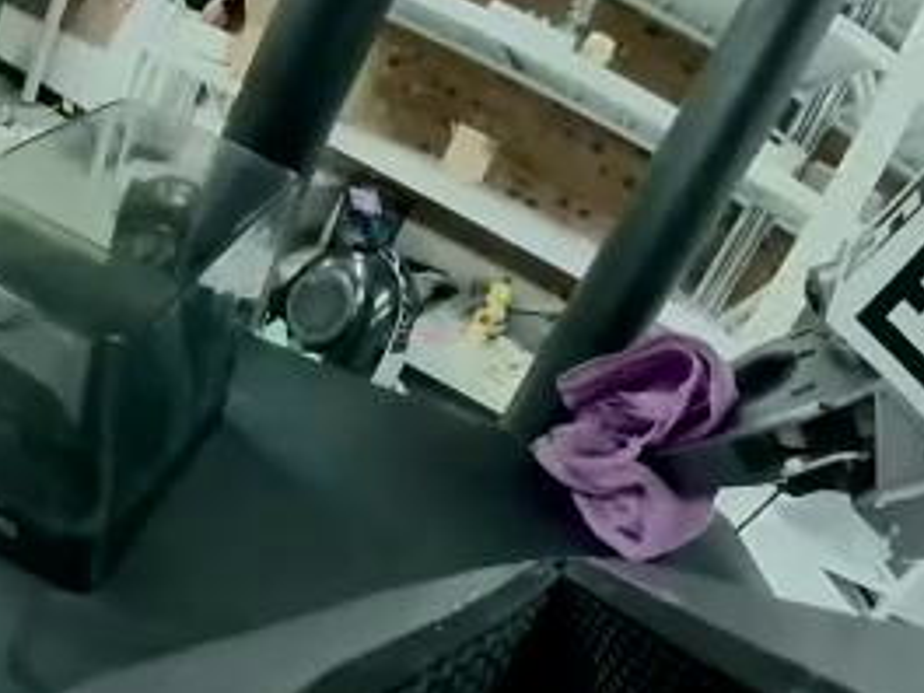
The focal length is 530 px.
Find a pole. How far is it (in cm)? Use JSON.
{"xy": [708, 131], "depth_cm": 26.4}
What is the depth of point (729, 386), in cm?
23.9
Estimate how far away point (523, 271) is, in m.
1.975
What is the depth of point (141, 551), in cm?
12.6
